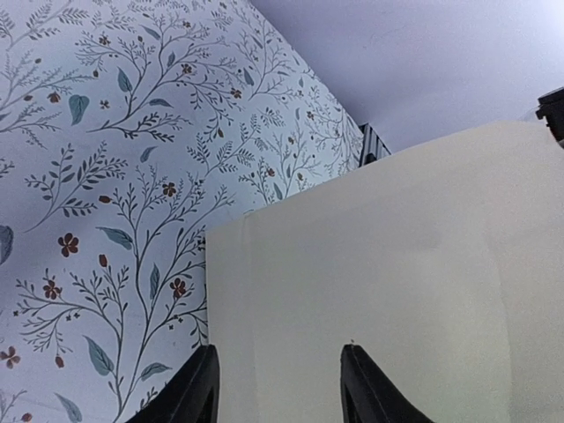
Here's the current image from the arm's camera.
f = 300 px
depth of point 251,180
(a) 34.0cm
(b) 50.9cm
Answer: (a) 34.0cm
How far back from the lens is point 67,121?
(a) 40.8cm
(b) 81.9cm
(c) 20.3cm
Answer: (c) 20.3cm
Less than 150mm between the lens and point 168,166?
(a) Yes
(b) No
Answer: (b) No
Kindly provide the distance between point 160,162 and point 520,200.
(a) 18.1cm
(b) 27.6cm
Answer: (b) 27.6cm
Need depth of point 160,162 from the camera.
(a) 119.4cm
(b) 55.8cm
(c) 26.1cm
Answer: (c) 26.1cm
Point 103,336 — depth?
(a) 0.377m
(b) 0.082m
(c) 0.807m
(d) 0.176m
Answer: (d) 0.176m
